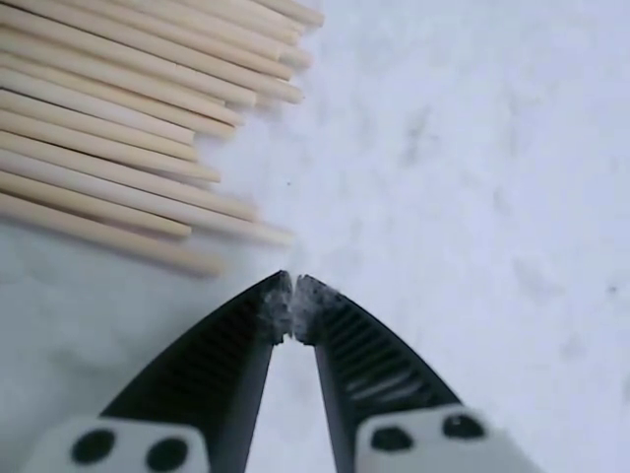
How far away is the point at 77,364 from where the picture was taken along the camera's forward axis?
13.1 cm

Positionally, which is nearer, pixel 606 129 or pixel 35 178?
pixel 35 178

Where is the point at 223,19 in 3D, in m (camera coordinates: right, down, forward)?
(-0.035, -0.076, 0.156)

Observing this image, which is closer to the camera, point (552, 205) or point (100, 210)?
point (100, 210)

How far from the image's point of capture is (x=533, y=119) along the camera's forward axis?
0.632 feet

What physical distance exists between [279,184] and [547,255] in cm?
11.5

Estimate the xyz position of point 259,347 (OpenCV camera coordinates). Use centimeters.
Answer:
(-1.6, 2.7, 10.8)

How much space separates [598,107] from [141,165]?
19.7 centimetres

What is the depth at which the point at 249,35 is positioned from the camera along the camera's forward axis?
157mm

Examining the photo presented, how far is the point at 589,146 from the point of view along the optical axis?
0.199 m

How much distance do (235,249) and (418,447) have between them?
92mm

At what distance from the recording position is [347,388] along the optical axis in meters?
0.092

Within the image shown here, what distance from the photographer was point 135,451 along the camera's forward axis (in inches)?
2.90

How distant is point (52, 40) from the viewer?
0.138 metres

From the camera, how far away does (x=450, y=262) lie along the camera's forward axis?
6.73 inches

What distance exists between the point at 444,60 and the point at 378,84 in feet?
0.110
